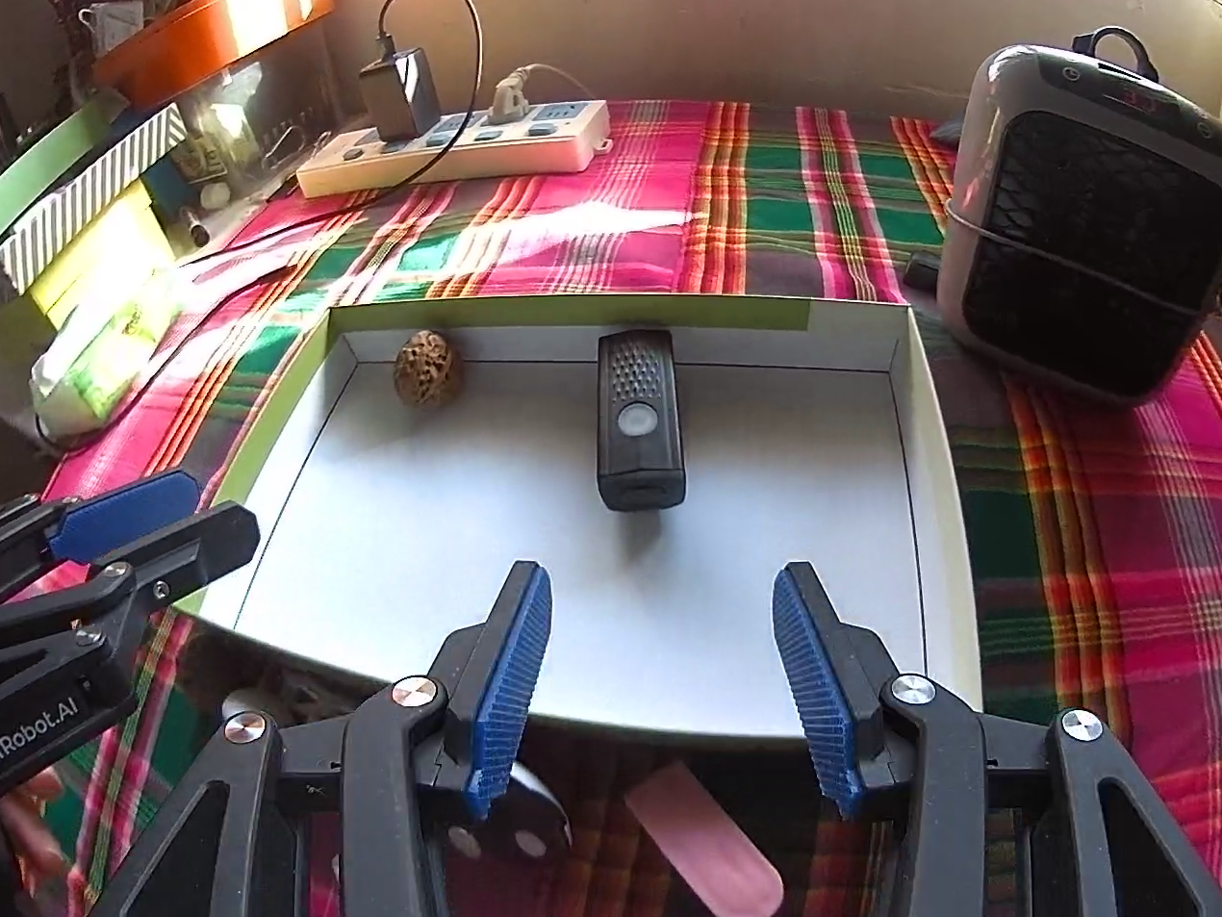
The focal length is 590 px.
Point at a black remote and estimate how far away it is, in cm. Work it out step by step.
Pixel: (642, 474)
Opposite edges: (598, 422), (678, 418)
Apparent size = sqrt((678 - 598)**2 + (422 - 418)**2) = 80 px
True size ~ 2.5 cm
Distance from the camera = focal length * true size / apparent size = 590 * 2.5 / 80 = 18.4 cm
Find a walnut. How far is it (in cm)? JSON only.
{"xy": [428, 370], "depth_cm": 21.2}
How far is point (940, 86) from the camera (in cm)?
41.3
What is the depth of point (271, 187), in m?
0.441
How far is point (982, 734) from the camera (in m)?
0.065
